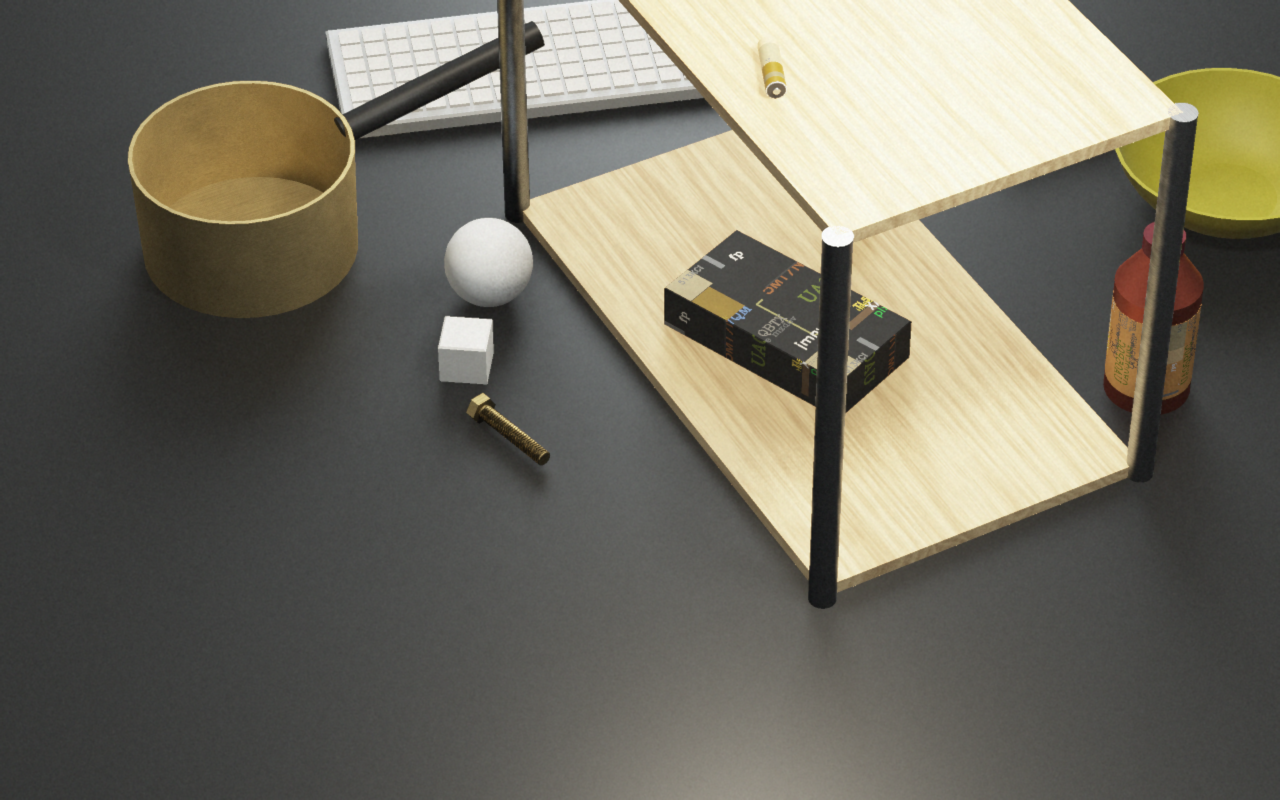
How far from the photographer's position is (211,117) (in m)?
2.878

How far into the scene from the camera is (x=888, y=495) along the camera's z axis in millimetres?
2651

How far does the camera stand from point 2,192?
114.88 inches

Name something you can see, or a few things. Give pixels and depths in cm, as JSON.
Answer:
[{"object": "bowl", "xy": [1221, 153], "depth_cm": 293.8}, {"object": "battery", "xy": [772, 67], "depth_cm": 247.1}]

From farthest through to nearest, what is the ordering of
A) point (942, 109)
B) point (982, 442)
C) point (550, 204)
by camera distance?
point (550, 204) → point (982, 442) → point (942, 109)

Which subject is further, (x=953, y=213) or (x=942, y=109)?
(x=953, y=213)

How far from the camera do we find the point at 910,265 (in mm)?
2834

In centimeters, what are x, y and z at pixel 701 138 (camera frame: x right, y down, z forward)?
(4.9, -20.8, 296.3)

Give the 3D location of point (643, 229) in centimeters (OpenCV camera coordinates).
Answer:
(0.3, -13.1, 286.6)

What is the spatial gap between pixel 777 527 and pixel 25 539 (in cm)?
53.1

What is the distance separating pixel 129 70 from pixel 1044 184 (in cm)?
74.6

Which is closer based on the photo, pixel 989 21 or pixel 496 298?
pixel 989 21

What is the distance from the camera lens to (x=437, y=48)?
9.921ft

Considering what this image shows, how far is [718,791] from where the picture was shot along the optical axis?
8.082 ft

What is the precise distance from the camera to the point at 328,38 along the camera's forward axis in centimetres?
303.9

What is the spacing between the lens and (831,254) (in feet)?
7.760

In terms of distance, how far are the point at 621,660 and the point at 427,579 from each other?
157 mm

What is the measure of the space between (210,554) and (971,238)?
0.653 meters
